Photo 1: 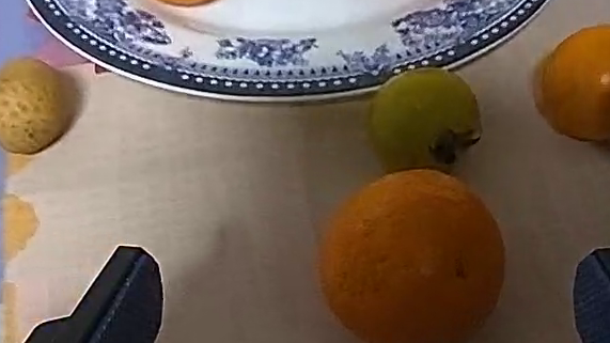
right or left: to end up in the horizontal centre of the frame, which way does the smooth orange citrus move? left
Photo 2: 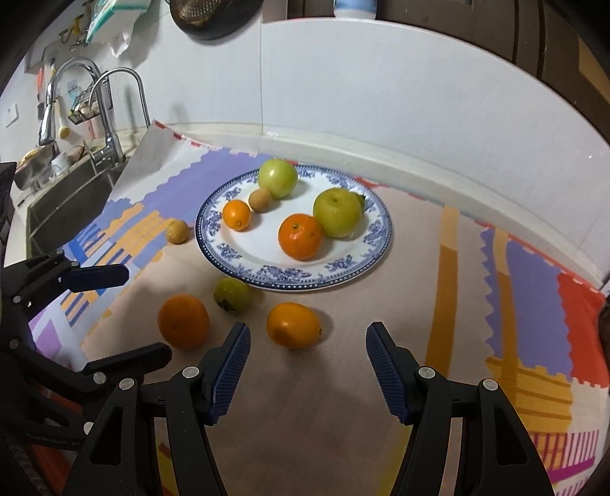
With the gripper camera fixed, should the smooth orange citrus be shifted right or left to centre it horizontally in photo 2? right
